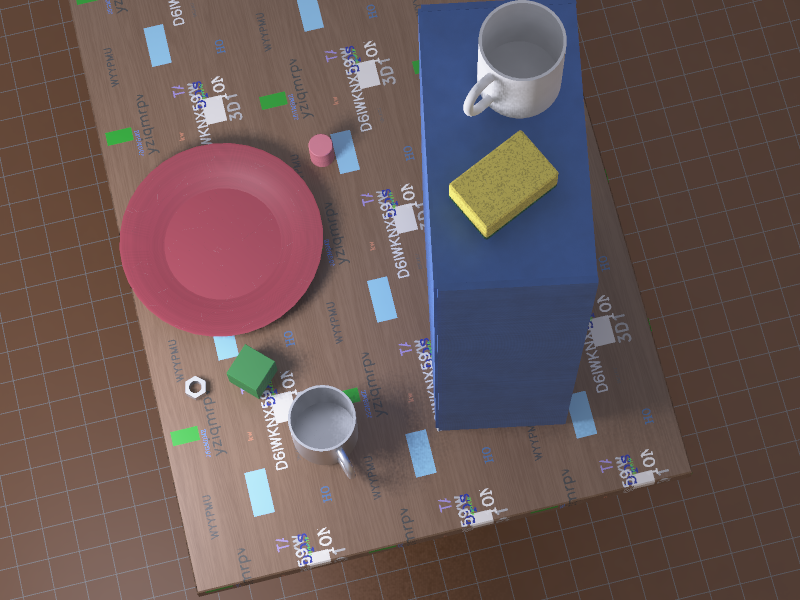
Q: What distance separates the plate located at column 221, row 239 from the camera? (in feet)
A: 9.3 ft
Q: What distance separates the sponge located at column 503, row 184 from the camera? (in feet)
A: 7.1 ft
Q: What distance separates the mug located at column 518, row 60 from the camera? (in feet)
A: 7.3 ft
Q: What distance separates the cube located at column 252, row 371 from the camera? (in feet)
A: 9.0 ft
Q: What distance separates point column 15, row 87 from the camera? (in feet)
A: 11.6 ft
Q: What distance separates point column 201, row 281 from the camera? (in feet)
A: 9.2 ft
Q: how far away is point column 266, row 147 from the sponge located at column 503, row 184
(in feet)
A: 2.5 ft
